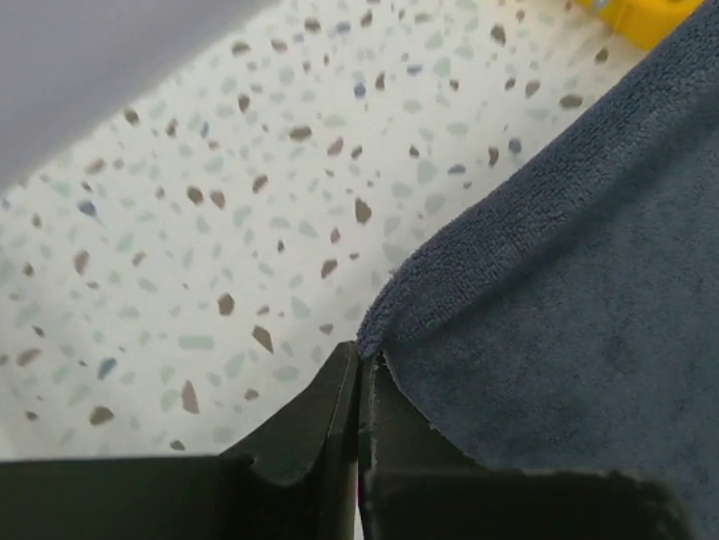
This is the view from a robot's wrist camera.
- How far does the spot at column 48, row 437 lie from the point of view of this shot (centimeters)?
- 42.4 centimeters
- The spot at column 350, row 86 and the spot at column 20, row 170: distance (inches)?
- 13.0 inches
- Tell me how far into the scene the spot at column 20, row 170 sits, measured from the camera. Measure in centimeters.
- 51.7 centimeters
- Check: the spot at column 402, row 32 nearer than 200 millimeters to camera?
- no
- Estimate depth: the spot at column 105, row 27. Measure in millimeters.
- 490 millimeters
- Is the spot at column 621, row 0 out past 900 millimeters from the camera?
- no
